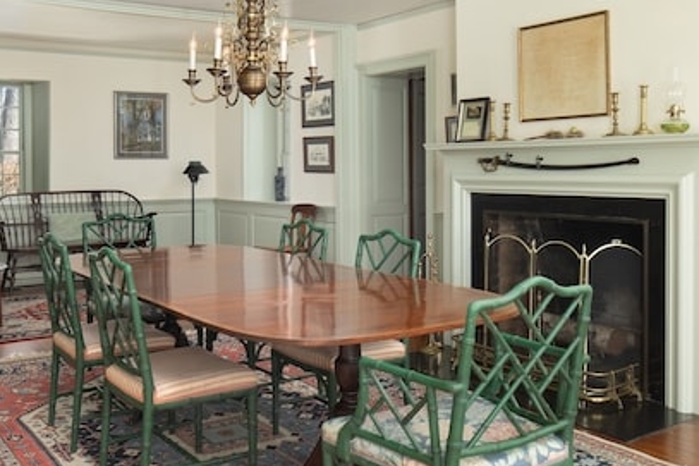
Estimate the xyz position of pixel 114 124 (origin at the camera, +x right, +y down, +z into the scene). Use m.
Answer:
(-2.45, -1.12, 7.79)

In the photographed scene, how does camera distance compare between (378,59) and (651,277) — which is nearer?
(651,277)

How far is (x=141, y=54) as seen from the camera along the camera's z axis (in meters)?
7.80

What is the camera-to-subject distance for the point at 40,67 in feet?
23.9

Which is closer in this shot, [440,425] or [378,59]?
[440,425]

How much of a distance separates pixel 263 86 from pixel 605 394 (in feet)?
7.47

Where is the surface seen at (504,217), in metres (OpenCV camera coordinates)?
(0.93, -0.10, 4.79)

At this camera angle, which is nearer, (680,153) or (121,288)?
(121,288)

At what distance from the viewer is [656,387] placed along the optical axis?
4.10 m

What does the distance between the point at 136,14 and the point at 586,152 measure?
3221 millimetres

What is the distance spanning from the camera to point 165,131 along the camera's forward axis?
814 centimetres

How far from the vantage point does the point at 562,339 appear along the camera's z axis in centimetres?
468

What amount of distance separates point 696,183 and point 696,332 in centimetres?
72

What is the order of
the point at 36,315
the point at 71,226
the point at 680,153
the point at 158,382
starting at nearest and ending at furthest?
the point at 158,382 < the point at 680,153 < the point at 36,315 < the point at 71,226

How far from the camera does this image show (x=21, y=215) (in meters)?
7.37

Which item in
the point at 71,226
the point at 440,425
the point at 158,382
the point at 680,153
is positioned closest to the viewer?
the point at 440,425

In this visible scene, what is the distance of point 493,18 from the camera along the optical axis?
4721 millimetres

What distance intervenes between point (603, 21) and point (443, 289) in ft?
6.43

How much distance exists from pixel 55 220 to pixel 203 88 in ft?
7.47

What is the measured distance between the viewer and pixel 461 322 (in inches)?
97.3

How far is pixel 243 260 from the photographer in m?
3.82

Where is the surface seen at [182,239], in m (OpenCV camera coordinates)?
(-1.83, 0.08, 8.37)

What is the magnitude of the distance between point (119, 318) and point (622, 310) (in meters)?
2.75
